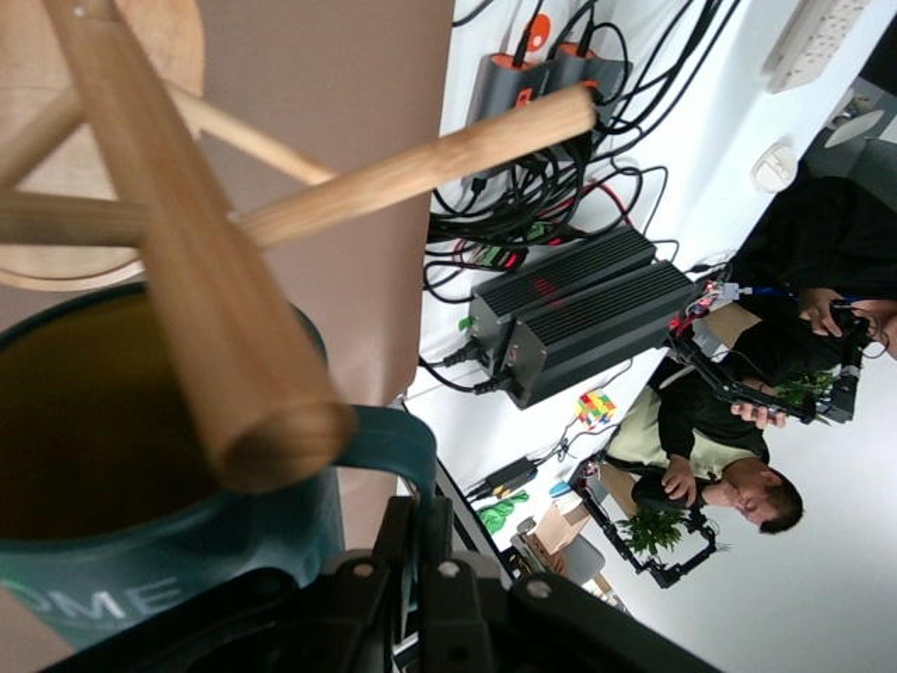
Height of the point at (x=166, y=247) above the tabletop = 24 centimetres.
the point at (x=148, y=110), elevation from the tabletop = 19 centimetres.
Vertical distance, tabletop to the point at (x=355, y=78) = 0 centimetres.
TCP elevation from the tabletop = 29 centimetres.
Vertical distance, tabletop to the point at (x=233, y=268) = 25 centimetres.
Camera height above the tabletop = 34 centimetres.
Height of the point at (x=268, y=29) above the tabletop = 0 centimetres.
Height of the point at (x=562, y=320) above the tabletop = 9 centimetres.
